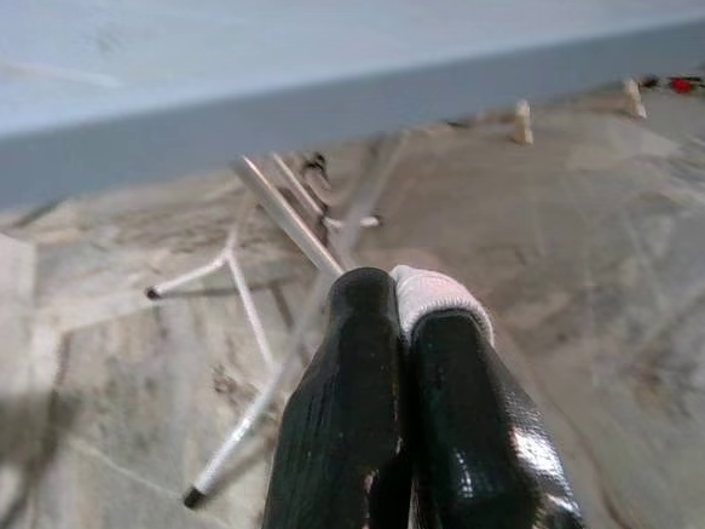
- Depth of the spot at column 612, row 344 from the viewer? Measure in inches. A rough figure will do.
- 40 in
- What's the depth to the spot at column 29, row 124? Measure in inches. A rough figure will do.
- 9 in
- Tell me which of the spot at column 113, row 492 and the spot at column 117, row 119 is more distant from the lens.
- the spot at column 113, row 492
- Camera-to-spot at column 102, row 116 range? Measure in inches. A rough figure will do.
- 9 in
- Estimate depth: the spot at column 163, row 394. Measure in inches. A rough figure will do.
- 38 in
